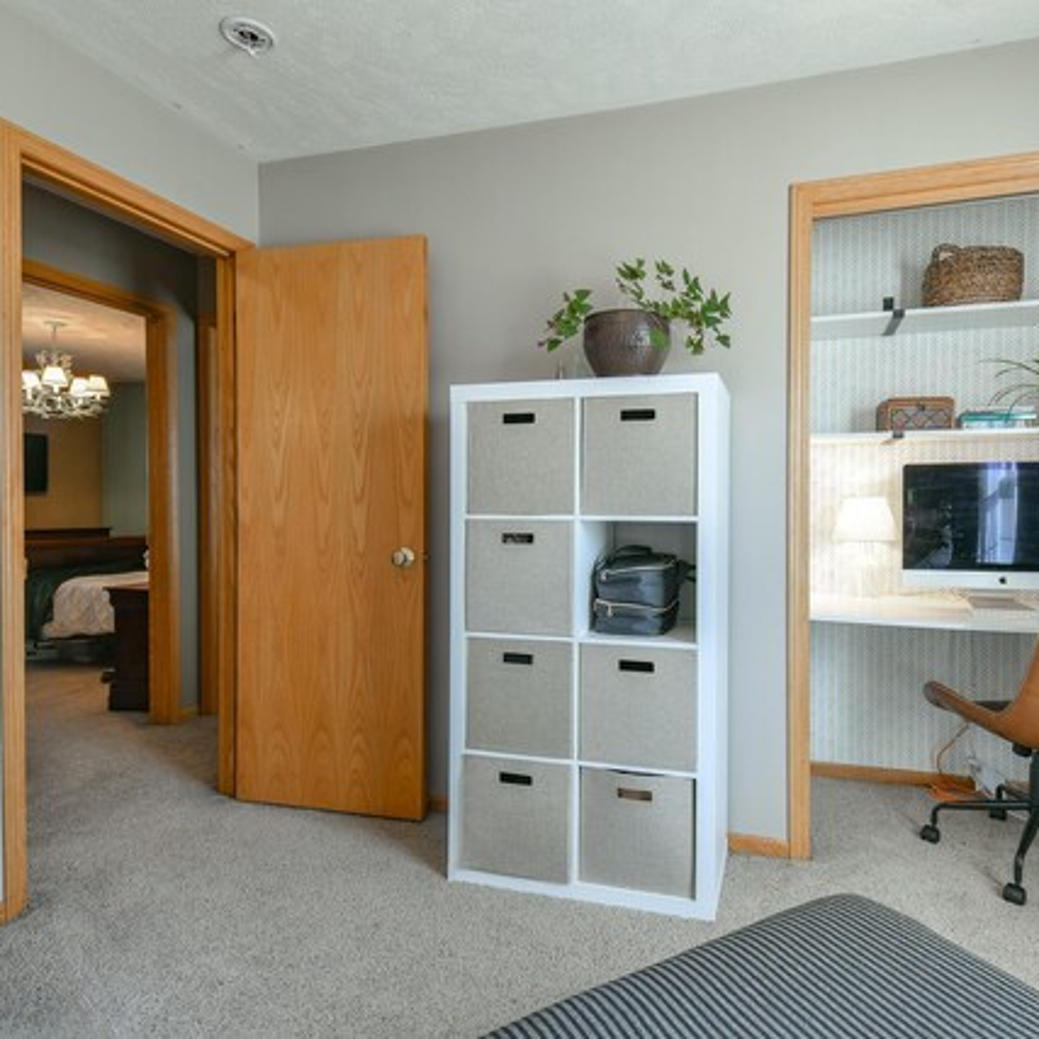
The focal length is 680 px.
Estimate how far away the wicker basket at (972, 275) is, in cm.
241.6
